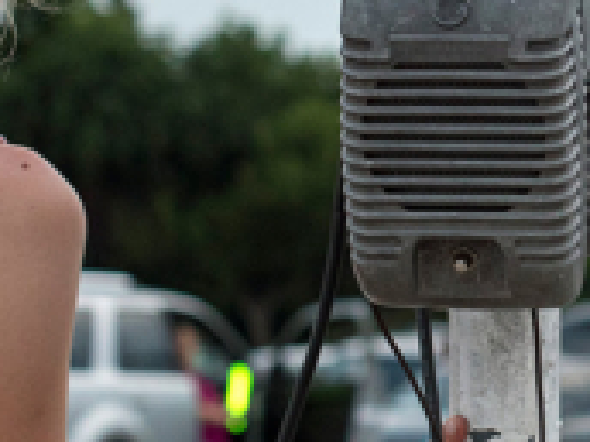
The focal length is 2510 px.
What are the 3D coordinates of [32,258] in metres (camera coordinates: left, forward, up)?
(0.18, 1.79, -0.03)

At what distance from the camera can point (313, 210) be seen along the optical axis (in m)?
57.3

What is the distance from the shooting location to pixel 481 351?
2.09m

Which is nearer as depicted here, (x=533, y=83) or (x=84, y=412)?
(x=533, y=83)

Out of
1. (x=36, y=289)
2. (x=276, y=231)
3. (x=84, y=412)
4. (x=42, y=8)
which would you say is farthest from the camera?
(x=276, y=231)

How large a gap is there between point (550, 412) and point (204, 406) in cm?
1613

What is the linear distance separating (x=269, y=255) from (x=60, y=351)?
185 ft

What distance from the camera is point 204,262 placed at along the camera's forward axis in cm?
5878

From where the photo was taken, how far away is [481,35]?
6.05ft

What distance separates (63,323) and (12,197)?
3.9 inches

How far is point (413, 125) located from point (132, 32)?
5960cm

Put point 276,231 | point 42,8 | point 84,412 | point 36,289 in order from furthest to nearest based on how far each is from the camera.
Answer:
point 276,231 > point 84,412 > point 42,8 > point 36,289

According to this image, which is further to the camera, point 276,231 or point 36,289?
point 276,231

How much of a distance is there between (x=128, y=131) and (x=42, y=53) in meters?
2.76

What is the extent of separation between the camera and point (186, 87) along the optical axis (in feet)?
202

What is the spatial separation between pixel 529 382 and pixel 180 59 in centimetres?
6151

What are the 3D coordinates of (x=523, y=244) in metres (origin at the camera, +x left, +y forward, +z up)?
(-0.17, 1.89, -0.02)

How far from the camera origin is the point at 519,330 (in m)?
2.08

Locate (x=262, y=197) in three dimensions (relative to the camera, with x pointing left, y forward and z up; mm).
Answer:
(721, 57884, 551)

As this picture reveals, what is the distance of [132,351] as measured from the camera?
1687 centimetres

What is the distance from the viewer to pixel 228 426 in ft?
57.2

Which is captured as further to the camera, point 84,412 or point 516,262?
point 84,412

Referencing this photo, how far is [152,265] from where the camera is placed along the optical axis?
60556mm
